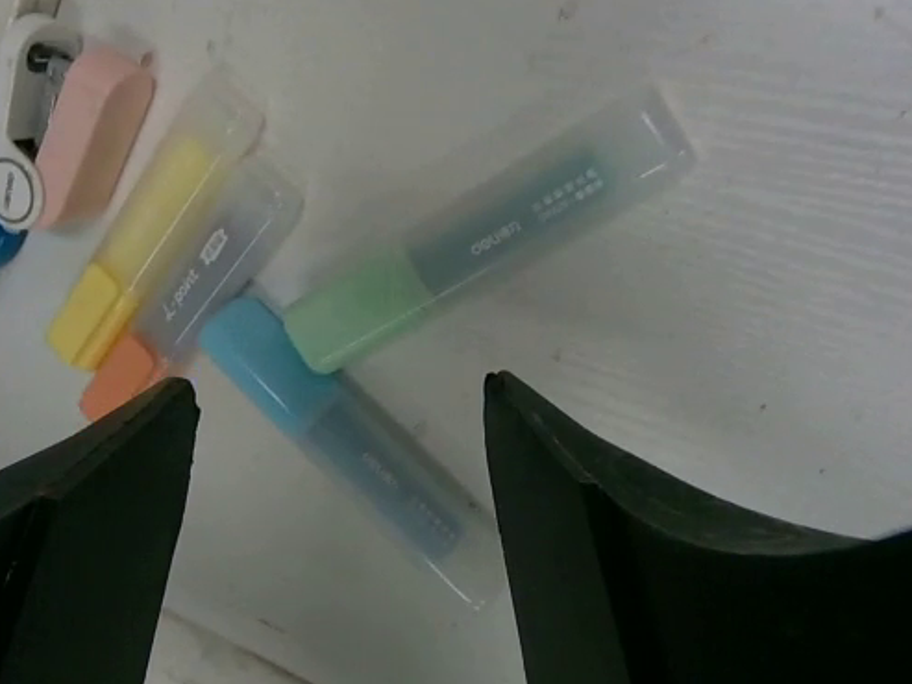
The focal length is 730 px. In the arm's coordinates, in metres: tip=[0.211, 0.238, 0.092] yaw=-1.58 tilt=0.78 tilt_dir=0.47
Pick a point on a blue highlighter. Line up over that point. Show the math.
Blue highlighter: at (343, 429)
Going straight down, the gripper lands at: (430, 327)
Gap right in the image ≈ -0.027 m
Gap up in the image ≈ -0.033 m
Image right, in the arm's axes = (cos(yaw), sin(yaw)) = (cos(-1.58), sin(-1.58)) = (-0.009, -1.000)
Image up, in the arm's axes = (-sin(yaw), cos(yaw)) = (1.000, -0.009)
Move = gap right * image right + gap up * image up = -0.027 * (-0.009, -1.000) + (-0.033) * (1.000, -0.009) = (-0.033, 0.027) m
Target = tip + move = (0.211, 0.238) + (-0.033, 0.027) = (0.178, 0.265) m
Length of the move = sqrt((-0.033)^2 + 0.027^2) = 0.043 m
Lined up already (within 0.02 m)? 0.043 >= 0.02, so no
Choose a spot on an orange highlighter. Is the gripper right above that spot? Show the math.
Orange highlighter: at (185, 289)
Going straight down, the gripper lands at: (430, 327)
Gap right in the image ≈ -0.079 m
Gap up in the image ≈ 0.005 m
Image right, in the arm's axes = (cos(yaw), sin(yaw)) = (cos(-1.58), sin(-1.58)) = (-0.009, -1.000)
Image up, in the arm's axes = (-sin(yaw), cos(yaw)) = (1.000, -0.009)
Move = gap right * image right + gap up * image up = -0.079 * (-0.009, -1.000) + 0.005 * (1.000, -0.009) = (0.006, 0.079) m
Target = tip + move = (0.211, 0.238) + (0.006, 0.079) = (0.217, 0.317) m
Length of the move = sqrt(0.006^2 + 0.079^2) = 0.079 m
Lined up (within 0.02 m)? 0.079 >= 0.02, so no
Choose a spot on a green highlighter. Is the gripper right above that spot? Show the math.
Green highlighter: at (491, 243)
Going straight down, the gripper lands at: (430, 327)
Gap right in the image ≈ 0.017 m
Gap up in the image ≈ 0.024 m
Image right, in the arm's axes = (cos(yaw), sin(yaw)) = (cos(-1.58), sin(-1.58)) = (-0.009, -1.000)
Image up, in the arm's axes = (-sin(yaw), cos(yaw)) = (1.000, -0.009)
Move = gap right * image right + gap up * image up = 0.017 * (-0.009, -1.000) + 0.024 * (1.000, -0.009) = (0.024, -0.017) m
Target = tip + move = (0.211, 0.238) + (0.024, -0.017) = (0.235, 0.221) m
Length of the move = sqrt(0.024^2 + (-0.017)^2) = 0.029 m
Lined up (within 0.02 m)? 0.029 >= 0.02, so no
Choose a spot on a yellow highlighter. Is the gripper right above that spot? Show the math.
Yellow highlighter: at (150, 226)
Going straight down, the gripper lands at: (430, 327)
Gap right in the image ≈ -0.090 m
Gap up in the image ≈ 0.025 m
Image right, in the arm's axes = (cos(yaw), sin(yaw)) = (cos(-1.58), sin(-1.58)) = (-0.009, -1.000)
Image up, in the arm's axes = (-sin(yaw), cos(yaw)) = (1.000, -0.009)
Move = gap right * image right + gap up * image up = -0.090 * (-0.009, -1.000) + 0.025 * (1.000, -0.009) = (0.026, 0.090) m
Target = tip + move = (0.211, 0.238) + (0.026, 0.090) = (0.237, 0.328) m
Length of the move = sqrt(0.026^2 + 0.090^2) = 0.094 m
Lined up (within 0.02 m)? 0.094 >= 0.02, so no
